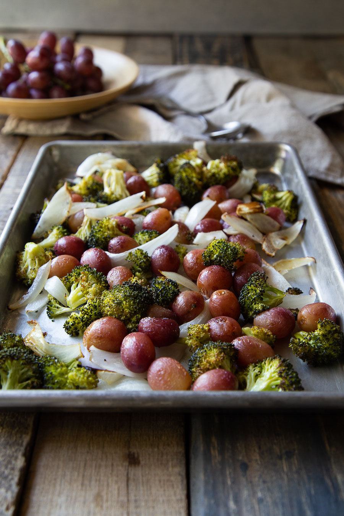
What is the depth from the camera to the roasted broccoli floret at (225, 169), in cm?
56.4
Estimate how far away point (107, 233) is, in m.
0.499
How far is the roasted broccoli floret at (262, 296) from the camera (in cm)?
44.6
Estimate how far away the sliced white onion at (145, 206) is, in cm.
53.3
